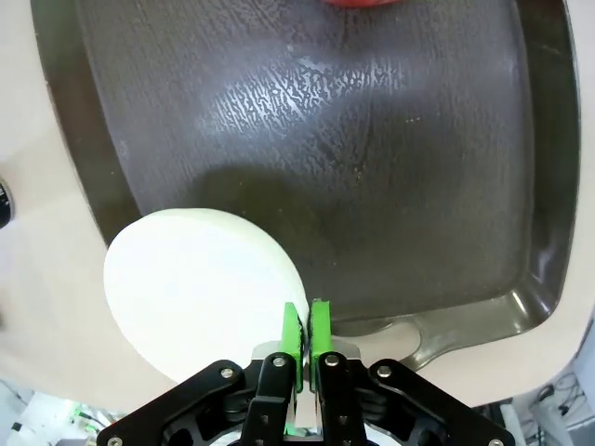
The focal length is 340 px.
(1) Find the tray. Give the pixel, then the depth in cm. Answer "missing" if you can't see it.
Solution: (372, 158), 17.5 cm
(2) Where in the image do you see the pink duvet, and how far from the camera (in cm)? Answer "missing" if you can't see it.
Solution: missing
